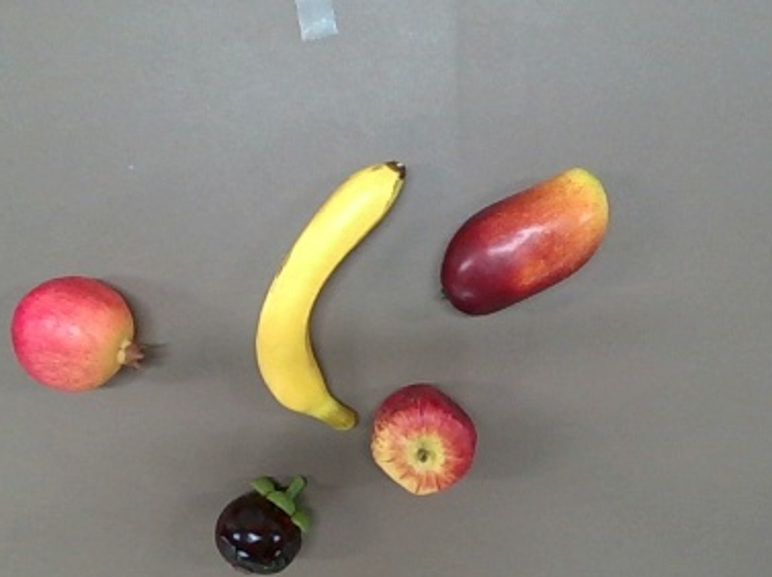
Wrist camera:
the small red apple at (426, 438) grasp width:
7.2 centimeters
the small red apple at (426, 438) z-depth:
51.8 centimeters
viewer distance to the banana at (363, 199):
51.3 centimeters
